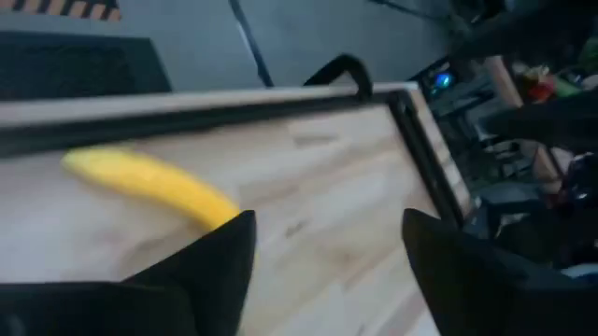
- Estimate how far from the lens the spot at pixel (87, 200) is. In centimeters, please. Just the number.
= 25.0
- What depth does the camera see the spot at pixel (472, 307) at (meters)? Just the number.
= 0.069
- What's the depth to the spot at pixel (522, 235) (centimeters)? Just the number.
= 54.0
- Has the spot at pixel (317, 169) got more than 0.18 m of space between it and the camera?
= Yes
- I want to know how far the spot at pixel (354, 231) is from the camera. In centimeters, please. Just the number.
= 44.4
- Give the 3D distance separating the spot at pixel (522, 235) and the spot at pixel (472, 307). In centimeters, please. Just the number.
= 59.8
